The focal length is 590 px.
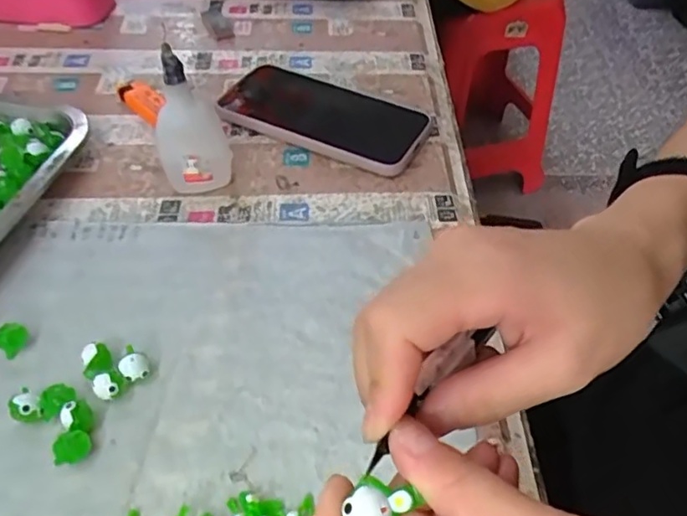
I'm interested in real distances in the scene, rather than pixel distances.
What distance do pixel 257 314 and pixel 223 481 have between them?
0.334ft

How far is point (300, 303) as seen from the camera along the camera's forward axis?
0.362 m

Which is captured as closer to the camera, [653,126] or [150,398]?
[150,398]

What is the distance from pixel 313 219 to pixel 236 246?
0.180ft

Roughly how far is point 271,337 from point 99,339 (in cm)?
9.6

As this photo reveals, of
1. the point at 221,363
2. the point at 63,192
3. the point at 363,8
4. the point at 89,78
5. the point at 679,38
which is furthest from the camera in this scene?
the point at 679,38

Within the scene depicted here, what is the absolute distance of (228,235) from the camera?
0.405 meters

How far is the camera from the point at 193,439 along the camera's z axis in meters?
0.306

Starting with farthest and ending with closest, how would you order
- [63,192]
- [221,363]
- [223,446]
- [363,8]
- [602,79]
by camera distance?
[602,79] > [363,8] > [63,192] > [221,363] > [223,446]

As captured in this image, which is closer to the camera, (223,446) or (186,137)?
(223,446)

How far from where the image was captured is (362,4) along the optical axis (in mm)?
616

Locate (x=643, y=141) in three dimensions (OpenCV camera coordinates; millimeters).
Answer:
(982, -382, 1863)

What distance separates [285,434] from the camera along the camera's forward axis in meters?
0.305

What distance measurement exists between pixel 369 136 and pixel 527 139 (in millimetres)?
1214

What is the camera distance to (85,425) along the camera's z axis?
0.306m

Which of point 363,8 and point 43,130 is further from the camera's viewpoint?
point 363,8

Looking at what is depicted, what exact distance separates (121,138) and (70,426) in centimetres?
25.3

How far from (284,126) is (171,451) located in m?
0.267

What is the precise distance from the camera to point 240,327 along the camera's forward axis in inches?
13.86

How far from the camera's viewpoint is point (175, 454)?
0.984ft

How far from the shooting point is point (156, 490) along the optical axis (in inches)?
11.33

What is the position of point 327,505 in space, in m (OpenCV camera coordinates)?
(-0.004, 0.071, 0.168)

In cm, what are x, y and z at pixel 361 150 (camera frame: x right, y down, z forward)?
(1.5, -8.1, 44.8)
